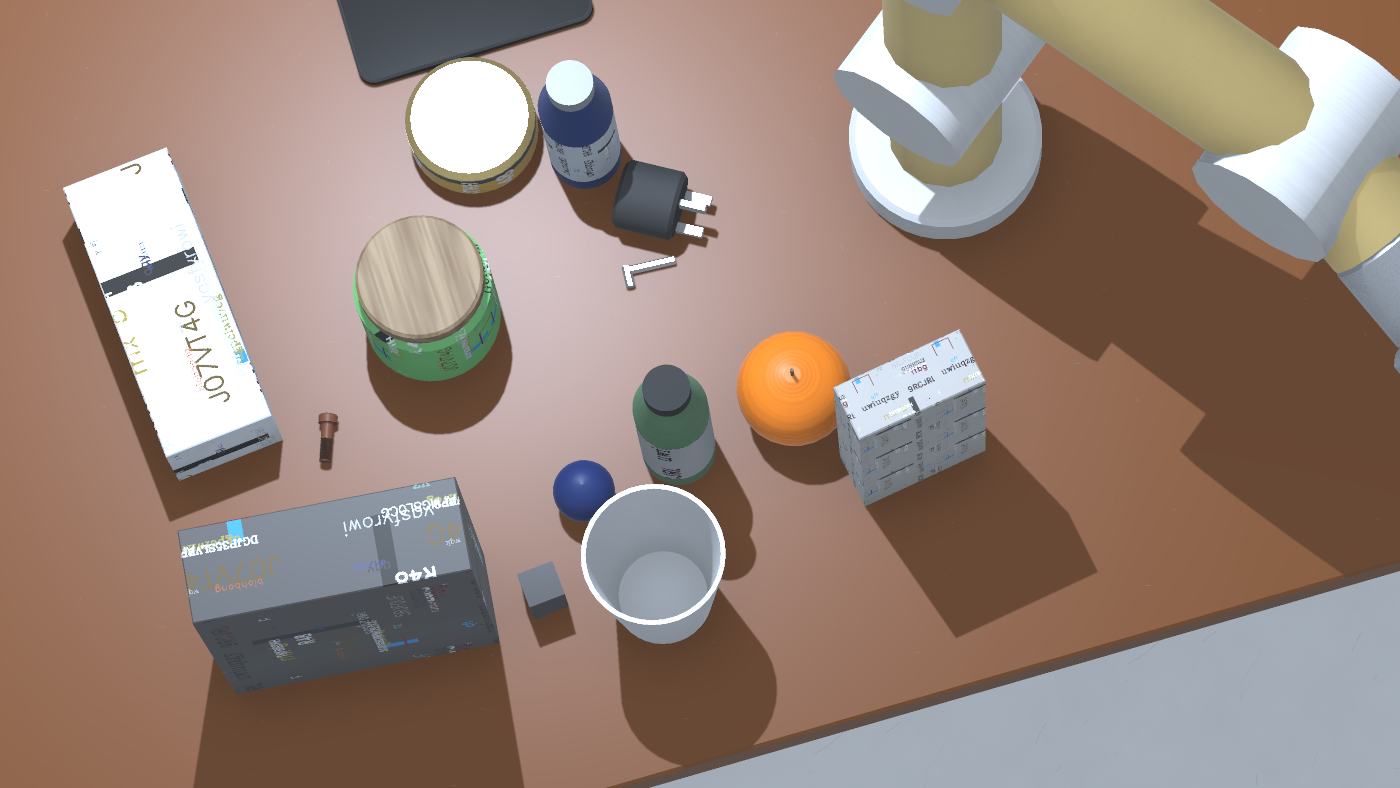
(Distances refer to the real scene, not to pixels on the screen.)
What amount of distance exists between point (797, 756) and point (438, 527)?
1120mm

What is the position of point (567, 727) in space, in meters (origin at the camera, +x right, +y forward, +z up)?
(-0.084, 3.459, -0.212)

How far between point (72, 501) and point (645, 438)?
388 millimetres

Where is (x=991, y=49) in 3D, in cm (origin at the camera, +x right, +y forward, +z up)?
(17.6, 329.1, 20.8)

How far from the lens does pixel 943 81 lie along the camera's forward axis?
3.303 meters

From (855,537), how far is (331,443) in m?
0.344

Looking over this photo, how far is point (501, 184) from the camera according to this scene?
3549 mm

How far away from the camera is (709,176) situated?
3.553 m

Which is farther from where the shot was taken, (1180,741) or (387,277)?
(1180,741)

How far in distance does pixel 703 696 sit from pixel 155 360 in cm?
41.0

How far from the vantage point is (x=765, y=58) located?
3572 mm

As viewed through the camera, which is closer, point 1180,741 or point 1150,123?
point 1150,123

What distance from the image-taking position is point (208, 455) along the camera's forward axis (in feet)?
11.444

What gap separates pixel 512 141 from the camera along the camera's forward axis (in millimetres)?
3529

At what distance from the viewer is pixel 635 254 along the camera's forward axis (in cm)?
354.1

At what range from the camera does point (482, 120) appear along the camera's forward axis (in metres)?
3.534
